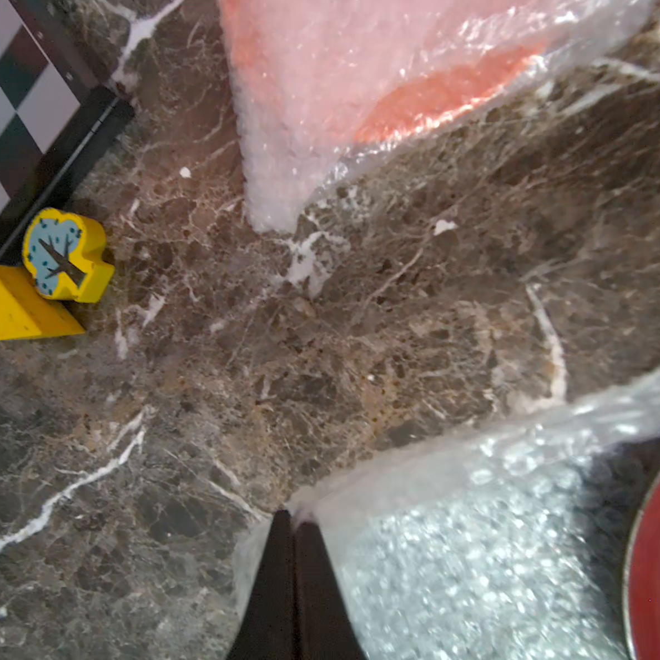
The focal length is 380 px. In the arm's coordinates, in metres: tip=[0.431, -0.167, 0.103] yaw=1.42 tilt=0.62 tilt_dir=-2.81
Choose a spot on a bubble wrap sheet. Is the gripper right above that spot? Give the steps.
Bubble wrap sheet: pixel (478, 527)
Going straight down, the gripper lands at: (352, 443)
Gap right in the picture ~ 0.052 m
Gap up in the picture ~ -0.030 m
Picture right, in the arm's axes = (cos(yaw), sin(yaw)) = (cos(1.42), sin(1.42)) = (0.150, 0.989)
Picture up, in the arm's axes = (-sin(yaw), cos(yaw)) = (-0.989, 0.150)
Move = gap right * picture right + gap up * picture up = 0.052 * (0.150, 0.989) + (-0.030) * (-0.989, 0.150) = (0.037, 0.047) m
New position = tip + move = (0.431, -0.167) + (0.037, 0.047) = (0.468, -0.120) m
Length of the move = sqrt(0.037**2 + 0.047**2) = 0.060 m
Lined up (within 0.02 m)? 0.060 >= 0.02, so no
